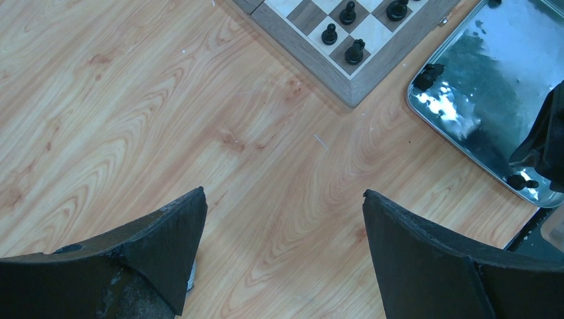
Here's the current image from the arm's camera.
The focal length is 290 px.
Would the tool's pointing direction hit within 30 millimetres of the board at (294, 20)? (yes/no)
Yes

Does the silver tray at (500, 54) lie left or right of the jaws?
Right

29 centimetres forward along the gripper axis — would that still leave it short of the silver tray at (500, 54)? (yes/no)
No

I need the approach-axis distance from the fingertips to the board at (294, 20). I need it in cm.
21.5 centimetres

